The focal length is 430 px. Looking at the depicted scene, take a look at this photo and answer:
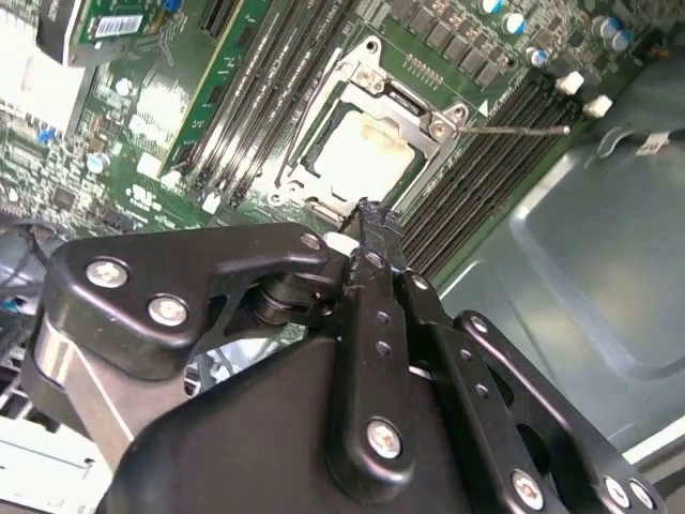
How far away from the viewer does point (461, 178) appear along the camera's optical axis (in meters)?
0.237

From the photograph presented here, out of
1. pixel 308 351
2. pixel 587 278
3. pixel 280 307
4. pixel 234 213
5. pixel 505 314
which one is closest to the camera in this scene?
pixel 308 351

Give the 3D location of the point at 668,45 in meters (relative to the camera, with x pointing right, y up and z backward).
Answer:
(0.156, 0.100, -0.200)

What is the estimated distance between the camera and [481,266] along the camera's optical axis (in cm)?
25.1

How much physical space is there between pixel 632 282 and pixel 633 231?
24 millimetres

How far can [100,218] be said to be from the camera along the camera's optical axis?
0.813ft

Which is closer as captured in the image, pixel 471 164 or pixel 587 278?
pixel 587 278

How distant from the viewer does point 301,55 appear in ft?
0.664

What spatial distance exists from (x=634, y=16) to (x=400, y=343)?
0.211 metres

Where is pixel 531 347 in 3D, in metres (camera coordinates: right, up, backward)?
(0.086, -0.042, -0.191)

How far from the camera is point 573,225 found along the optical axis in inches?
8.19

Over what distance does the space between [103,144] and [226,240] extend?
170 millimetres

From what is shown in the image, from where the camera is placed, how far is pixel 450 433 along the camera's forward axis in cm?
7.8

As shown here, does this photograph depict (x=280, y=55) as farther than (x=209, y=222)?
No

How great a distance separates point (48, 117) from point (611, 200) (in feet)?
0.902

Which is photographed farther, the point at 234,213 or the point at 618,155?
the point at 234,213

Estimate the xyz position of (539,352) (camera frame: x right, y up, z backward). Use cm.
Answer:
(8.7, -4.3, -18.5)

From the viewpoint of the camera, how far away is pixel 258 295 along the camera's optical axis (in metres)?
0.106

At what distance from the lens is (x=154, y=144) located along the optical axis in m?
0.226

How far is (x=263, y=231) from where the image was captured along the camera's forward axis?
0.106 metres

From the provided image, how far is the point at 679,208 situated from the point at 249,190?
19.9cm

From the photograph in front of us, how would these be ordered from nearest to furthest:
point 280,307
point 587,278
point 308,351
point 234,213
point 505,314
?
1. point 308,351
2. point 280,307
3. point 587,278
4. point 505,314
5. point 234,213

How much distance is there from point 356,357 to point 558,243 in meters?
0.171
